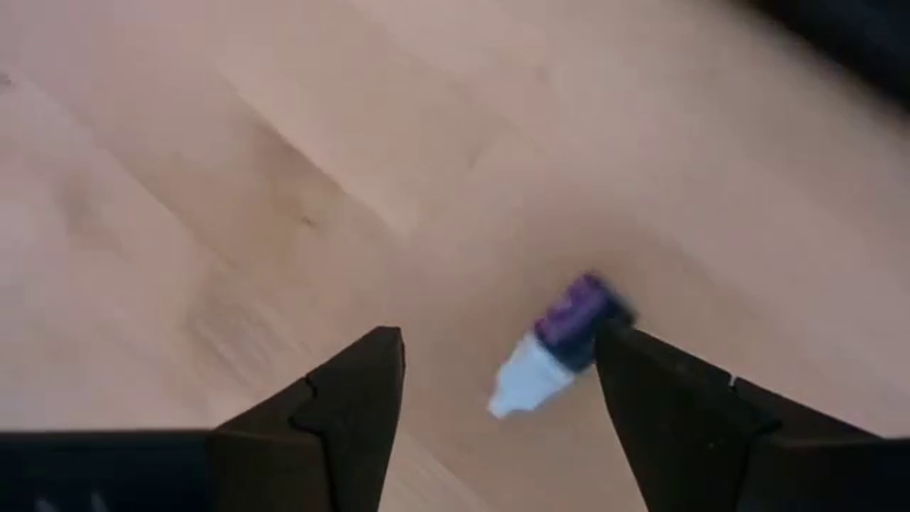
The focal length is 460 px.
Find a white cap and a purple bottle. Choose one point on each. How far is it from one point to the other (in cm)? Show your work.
White cap: pixel (532, 377), depth ≈ 13.4 cm
Purple bottle: pixel (555, 350), depth ≈ 12.8 cm
Gap in the image plane ≈ 1.1 cm
Depth gap = 13.4 - 12.8 = 0.6 cm
Straight-line distance = √(gap in the image plane² + depth gap²) = √(1.1² + 0.6²) = 1.3 cm
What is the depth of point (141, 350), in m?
0.162
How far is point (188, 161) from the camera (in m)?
0.156
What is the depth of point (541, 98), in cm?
13.5
